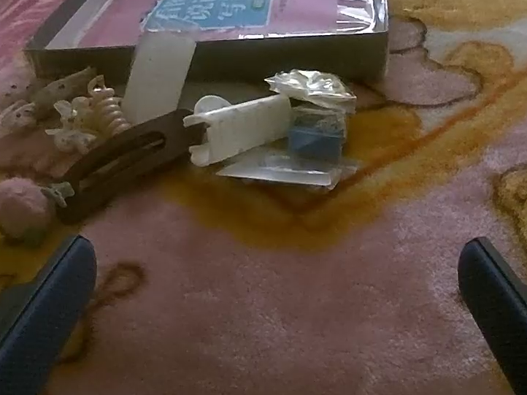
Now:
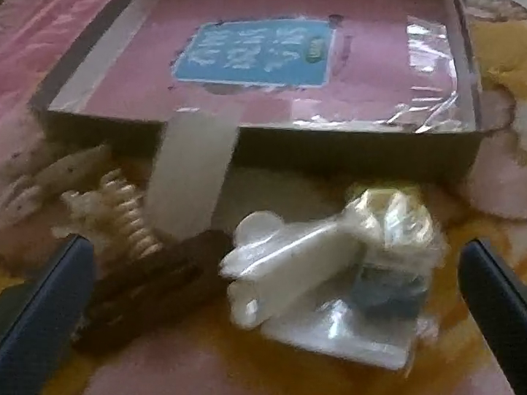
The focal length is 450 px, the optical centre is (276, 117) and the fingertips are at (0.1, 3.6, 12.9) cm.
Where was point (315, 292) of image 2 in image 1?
[259, 149]
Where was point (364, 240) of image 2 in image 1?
[291, 94]
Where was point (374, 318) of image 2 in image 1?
[306, 160]
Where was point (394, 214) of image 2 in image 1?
[315, 80]
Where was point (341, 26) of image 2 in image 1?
out of view
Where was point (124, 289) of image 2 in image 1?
[103, 162]
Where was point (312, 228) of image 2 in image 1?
[253, 100]
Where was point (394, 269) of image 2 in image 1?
[317, 115]
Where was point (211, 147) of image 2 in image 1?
[174, 57]
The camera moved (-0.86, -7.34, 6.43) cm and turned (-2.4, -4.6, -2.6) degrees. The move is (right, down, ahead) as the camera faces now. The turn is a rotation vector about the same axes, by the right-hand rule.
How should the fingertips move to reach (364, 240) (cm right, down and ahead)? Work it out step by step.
Same point in image 1: (291, 94)
Lens distortion: small
With the camera's turn undone = (291, 94) rotated by (2.4, 4.6, 2.6) degrees = (329, 76)
Parallax in y = 76 - 240 = -164 px
Pixels from centre = 76 - 117 = -41 px
Depth = (focal length * move down - pixels from centre * move ahead) / parallax = (450 * (-7.34) - (-41) * 6.43) / (-164) = (-3303 - (-263.63)) / (-164) = -3039.37 / (-164) = 18.5 cm
Right of the camera ≈ 3.8 cm
Down from the camera ≈ 5.3 cm
From the fingertips = (right, down, depth) - fingertips = (3.8, 5.3, 18.5) - (0.1, 3.6, 12.9) = (3.7, 1.7, 5.6) cm
If I closed now, would that point be between the fingertips? no
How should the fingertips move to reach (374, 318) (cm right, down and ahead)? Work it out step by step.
Same point in image 1: (306, 160)
Lens distortion: too large to triangulate
Depth by eye ≈ 17.8 cm
Right of the camera ≈ 4.3 cm
Down from the camera ≈ 8.7 cm
From the fingertips = (right, down, depth) - fingertips = (4.3, 8.7, 17.8) - (0.1, 3.6, 12.9) = (4.2, 5.1, 4.9) cm
If I closed now, would that point be between the fingertips? no
